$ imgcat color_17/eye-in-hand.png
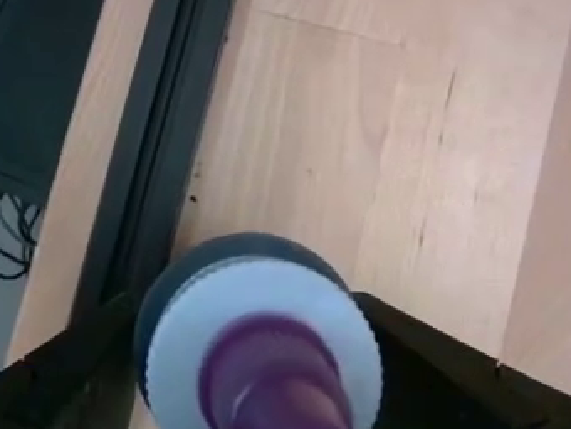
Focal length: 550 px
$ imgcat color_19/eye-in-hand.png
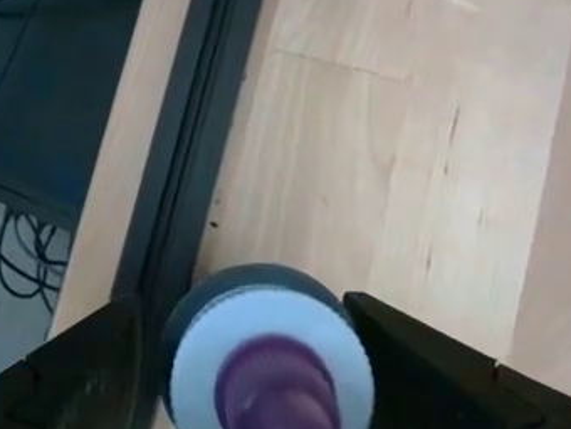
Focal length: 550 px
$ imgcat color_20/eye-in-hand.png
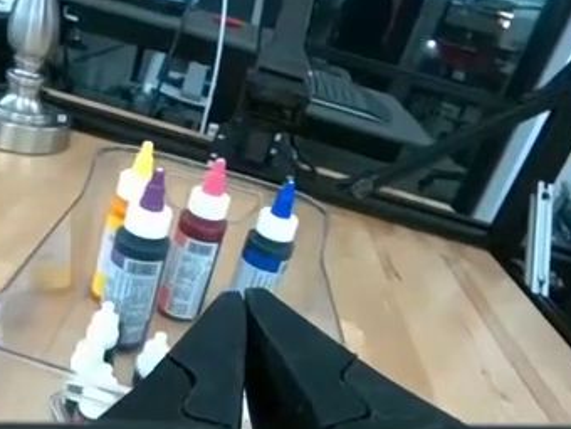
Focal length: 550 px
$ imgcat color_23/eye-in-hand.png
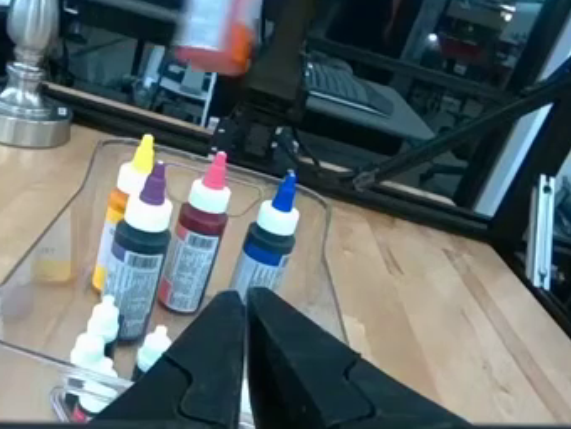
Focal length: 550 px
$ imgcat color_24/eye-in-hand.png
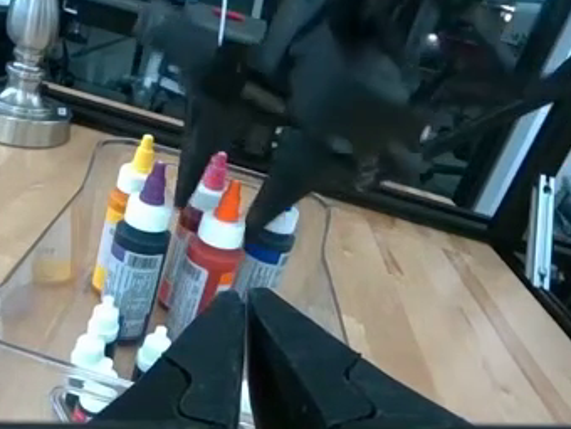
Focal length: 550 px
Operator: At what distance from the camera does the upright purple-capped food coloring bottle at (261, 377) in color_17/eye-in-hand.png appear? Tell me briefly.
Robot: Around 2.2 in.
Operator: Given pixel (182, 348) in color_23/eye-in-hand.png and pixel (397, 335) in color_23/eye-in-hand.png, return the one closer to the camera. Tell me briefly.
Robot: Pixel (182, 348) in color_23/eye-in-hand.png is closer to the camera.
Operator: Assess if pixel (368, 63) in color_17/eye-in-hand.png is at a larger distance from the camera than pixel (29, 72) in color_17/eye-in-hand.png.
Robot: no
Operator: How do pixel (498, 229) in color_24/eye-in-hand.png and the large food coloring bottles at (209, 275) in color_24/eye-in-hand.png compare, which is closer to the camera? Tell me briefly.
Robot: It looks like the large food coloring bottles at (209, 275) in color_24/eye-in-hand.png is nearer.
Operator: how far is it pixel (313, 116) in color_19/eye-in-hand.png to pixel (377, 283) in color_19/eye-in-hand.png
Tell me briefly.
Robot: Around 2.2 in.
